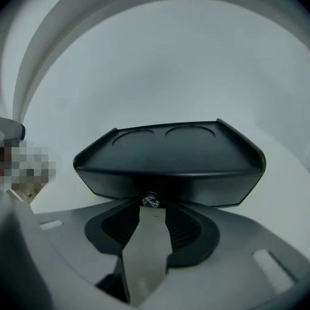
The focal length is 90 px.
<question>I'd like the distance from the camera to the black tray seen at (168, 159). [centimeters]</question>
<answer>Approx. 10.0 centimeters.</answer>
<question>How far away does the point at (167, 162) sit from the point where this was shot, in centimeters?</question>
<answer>Approx. 9.8 centimeters.</answer>
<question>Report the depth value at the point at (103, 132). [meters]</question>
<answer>Approx. 0.469 meters.</answer>
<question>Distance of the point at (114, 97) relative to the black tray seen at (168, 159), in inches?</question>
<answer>Approx. 16.3 inches.</answer>
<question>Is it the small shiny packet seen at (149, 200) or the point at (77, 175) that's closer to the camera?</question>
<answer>The small shiny packet seen at (149, 200).</answer>
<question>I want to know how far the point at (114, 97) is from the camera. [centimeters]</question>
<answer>Approx. 34.9 centimeters.</answer>
